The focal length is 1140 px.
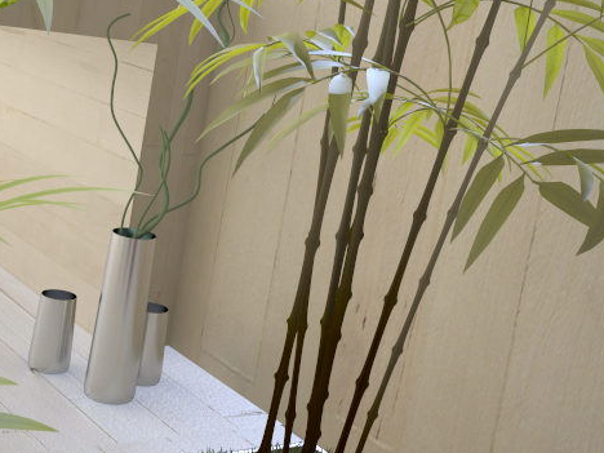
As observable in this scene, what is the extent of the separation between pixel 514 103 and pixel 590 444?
46cm

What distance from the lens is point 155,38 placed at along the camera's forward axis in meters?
2.11

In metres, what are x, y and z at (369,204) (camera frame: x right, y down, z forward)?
(0.11, -0.04, 1.85)

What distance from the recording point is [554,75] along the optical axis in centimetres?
126

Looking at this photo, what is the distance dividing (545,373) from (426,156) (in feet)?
1.22

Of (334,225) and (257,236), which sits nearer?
(334,225)

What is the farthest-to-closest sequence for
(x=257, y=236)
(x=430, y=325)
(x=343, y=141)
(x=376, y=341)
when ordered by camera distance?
(x=257, y=236) > (x=430, y=325) > (x=376, y=341) > (x=343, y=141)

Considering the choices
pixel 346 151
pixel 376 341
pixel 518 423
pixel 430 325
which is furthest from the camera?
pixel 346 151

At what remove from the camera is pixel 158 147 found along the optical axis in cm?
218

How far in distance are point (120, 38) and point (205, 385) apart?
66 cm

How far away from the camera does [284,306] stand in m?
2.03

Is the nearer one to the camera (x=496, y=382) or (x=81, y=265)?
(x=496, y=382)

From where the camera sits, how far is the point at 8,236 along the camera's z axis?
8.57 ft

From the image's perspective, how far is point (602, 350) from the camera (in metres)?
1.51

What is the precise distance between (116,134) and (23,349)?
44cm

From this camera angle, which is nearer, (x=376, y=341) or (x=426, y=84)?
(x=376, y=341)

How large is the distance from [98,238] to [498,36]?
0.98 meters

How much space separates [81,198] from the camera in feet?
7.67

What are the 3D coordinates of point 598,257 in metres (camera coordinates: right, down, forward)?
(0.38, 0.04, 1.51)

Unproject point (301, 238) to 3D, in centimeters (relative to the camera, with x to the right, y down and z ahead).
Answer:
(0, 2, 199)

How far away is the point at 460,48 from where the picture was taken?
1.70 m

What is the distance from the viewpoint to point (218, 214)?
7.18 feet

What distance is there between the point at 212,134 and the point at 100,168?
0.25 metres
